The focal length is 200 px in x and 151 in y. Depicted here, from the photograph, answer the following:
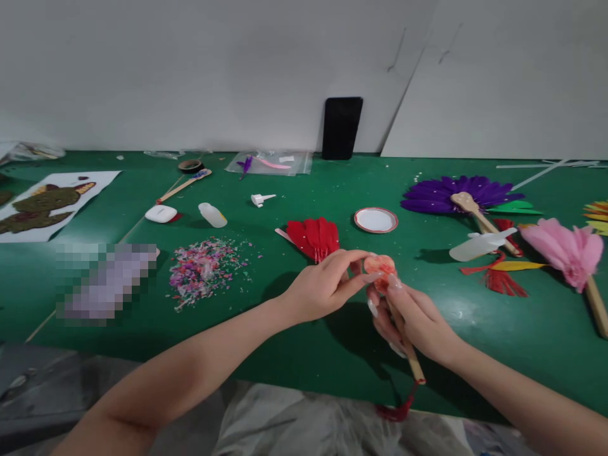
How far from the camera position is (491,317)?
0.265 metres

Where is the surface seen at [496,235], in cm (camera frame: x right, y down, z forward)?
(24.0, 1.3, 26.1)

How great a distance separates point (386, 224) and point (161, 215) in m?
0.430

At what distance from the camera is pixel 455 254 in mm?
316

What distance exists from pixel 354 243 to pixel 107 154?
808 millimetres

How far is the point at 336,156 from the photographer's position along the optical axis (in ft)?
1.683

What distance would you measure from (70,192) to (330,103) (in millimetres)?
674

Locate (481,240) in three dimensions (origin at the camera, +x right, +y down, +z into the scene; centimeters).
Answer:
(23.2, 2.1, 27.3)

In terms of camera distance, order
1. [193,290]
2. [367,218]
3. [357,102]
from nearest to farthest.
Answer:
[193,290]
[367,218]
[357,102]

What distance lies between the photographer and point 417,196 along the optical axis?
404mm

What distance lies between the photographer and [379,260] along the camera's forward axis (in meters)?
0.210

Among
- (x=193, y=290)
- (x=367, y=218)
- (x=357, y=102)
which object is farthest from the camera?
(x=357, y=102)

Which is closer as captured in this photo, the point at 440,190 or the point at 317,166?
the point at 440,190

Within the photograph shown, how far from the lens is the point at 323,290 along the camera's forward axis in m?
0.210

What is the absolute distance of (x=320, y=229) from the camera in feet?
1.098

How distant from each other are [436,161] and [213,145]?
58.2 centimetres

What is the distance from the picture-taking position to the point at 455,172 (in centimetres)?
46.9

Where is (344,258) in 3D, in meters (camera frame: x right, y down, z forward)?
(0.042, 0.043, 0.210)

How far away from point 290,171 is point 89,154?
659mm

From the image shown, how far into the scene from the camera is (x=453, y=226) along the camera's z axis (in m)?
0.367

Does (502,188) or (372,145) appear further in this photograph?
(372,145)

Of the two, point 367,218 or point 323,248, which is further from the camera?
point 367,218

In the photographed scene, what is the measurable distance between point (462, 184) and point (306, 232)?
1.073 feet
